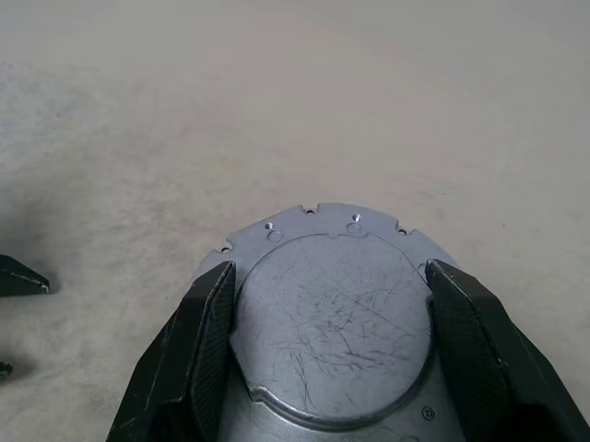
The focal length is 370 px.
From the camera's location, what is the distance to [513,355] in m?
0.07

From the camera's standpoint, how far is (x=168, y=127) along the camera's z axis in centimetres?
20.5

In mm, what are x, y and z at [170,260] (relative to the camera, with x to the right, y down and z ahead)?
(-48, 16, 146)

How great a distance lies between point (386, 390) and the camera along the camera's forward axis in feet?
0.27

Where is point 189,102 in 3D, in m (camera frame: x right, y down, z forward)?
(-0.060, -0.072, 0.219)

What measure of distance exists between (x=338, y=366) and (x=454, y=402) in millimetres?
27

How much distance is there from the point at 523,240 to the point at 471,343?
0.297 feet

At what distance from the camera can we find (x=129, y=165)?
187 millimetres

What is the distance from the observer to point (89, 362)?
0.387ft

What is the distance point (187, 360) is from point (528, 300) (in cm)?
11.8

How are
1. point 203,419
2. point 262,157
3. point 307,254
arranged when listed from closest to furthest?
point 203,419 → point 307,254 → point 262,157

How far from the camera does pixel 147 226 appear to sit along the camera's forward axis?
15.9 centimetres

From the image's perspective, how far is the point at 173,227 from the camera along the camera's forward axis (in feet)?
0.52

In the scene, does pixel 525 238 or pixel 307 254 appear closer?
pixel 307 254

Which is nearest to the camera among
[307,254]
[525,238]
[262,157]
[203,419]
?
[203,419]

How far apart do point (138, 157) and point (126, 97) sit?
0.194ft

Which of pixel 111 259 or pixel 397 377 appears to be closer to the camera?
pixel 397 377

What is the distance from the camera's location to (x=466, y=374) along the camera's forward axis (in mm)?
76

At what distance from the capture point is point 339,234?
0.11 meters

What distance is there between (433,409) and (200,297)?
59 millimetres

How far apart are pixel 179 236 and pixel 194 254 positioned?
0.01m

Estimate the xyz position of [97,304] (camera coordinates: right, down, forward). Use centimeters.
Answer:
(-7.1, 3.0, 13.2)

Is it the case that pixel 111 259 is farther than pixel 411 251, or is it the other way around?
pixel 111 259
